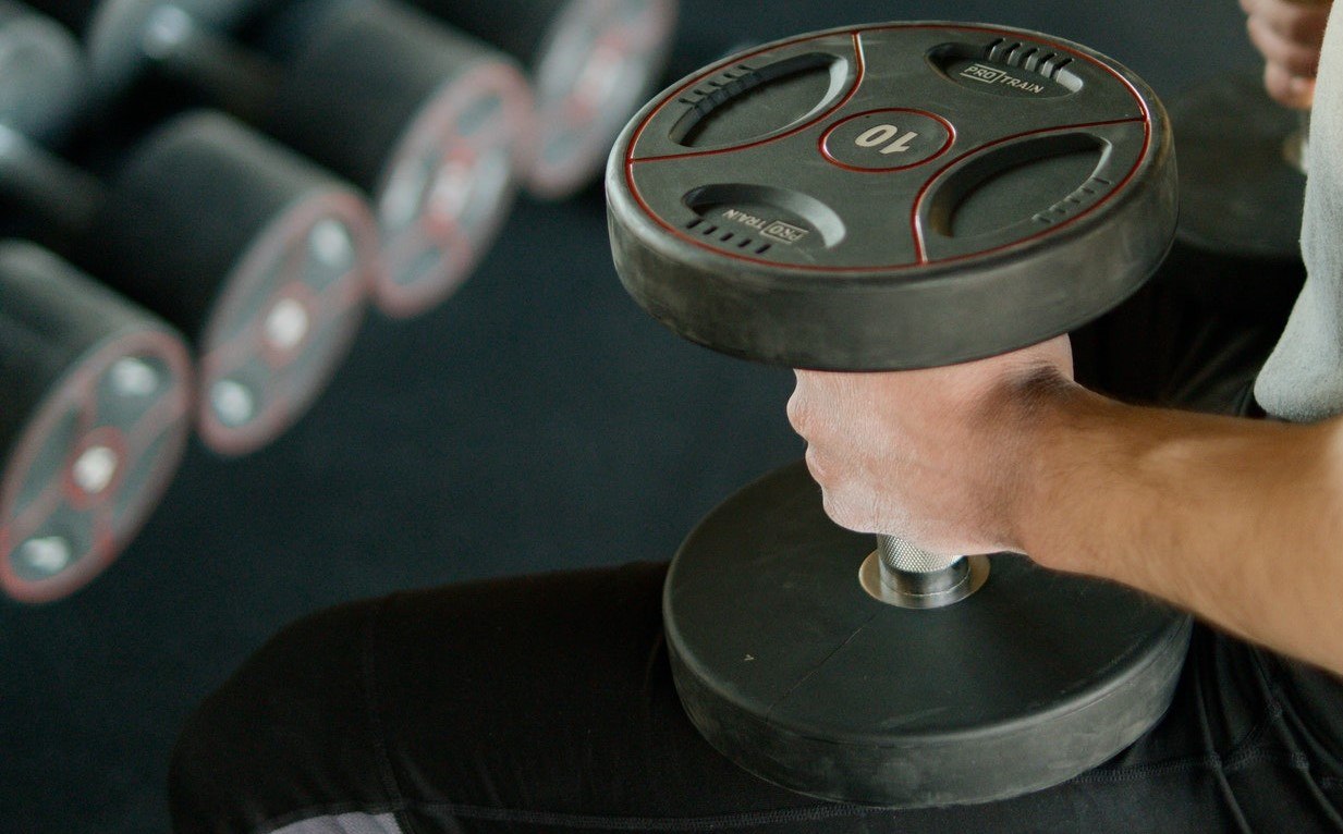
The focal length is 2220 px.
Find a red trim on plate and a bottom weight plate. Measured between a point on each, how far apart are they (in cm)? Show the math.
Red trim on plate: at (834, 109), depth ≈ 66.8 cm
Bottom weight plate: at (901, 665), depth ≈ 67.9 cm
Offset across the image ≈ 17.0 cm
Depth offset = 67.9 - 66.8 = 1.1 cm
Straight-line distance = sqrt(offset across the image^2 + depth offset^2) = sqrt(17.0^2 + 1.1^2) = 17.0 cm
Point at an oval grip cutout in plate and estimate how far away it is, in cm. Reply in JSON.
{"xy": [759, 99], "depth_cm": 69.2}
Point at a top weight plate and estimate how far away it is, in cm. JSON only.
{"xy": [892, 196], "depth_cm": 61.9}
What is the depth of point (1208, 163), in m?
0.873
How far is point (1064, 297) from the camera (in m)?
0.592
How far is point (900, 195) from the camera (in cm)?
61.9
